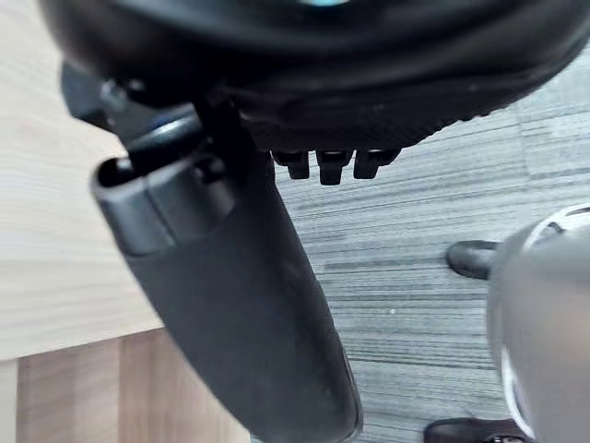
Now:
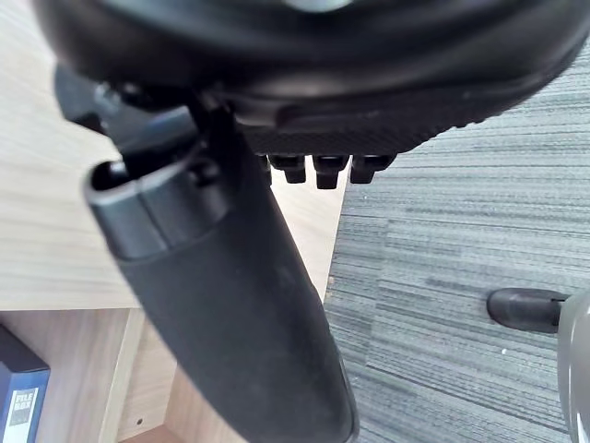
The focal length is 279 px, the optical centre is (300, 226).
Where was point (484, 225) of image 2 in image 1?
[359, 207]
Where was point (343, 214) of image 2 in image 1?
hidden
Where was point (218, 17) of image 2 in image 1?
on the gripper
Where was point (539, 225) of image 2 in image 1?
[398, 198]
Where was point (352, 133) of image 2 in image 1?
on the gripper
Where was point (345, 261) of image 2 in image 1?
hidden
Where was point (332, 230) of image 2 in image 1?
hidden
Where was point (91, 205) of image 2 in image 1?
on the gripper
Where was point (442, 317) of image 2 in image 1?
[343, 296]
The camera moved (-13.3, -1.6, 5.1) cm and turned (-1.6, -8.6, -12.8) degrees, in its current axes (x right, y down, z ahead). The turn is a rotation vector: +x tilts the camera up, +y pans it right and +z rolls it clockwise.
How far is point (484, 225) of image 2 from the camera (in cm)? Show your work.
In image 1: (359, 207)
Lens distortion: small
Without the rotation = (359, 207) rotated by (1.6, 8.6, 12.8) degrees = (408, 217)
Disparity in x = 408 - 484 = -76 px
Pixels from centre = 408 - 300 = 108 px
Depth = (focal length * move right - pixels from centre * move ahead) / disparity = (279 * (-13.3) - 108 * 5.1) / (-76) = (-3710.7 - 550.8) / (-76) = -4261.5 / (-76) = 56.1 cm
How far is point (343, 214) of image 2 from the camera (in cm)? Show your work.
In image 1: hidden, so can't triangulate
Depth: about 73.1 cm
